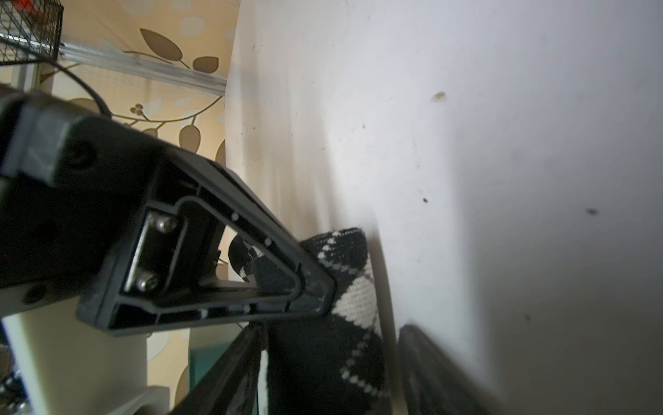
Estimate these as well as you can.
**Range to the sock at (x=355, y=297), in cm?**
about 9.1 centimeters

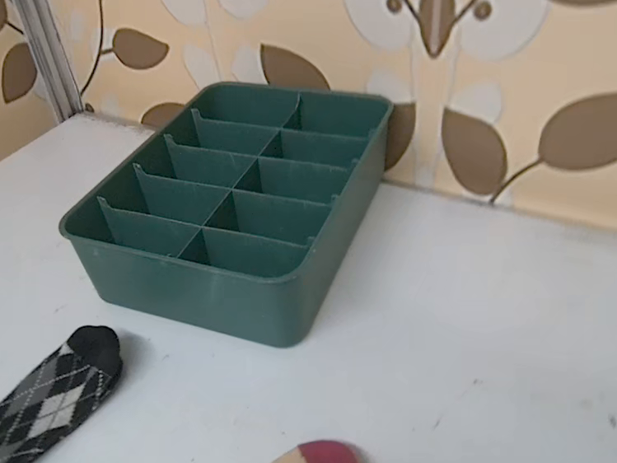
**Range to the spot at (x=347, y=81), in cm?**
about 65.1 centimeters

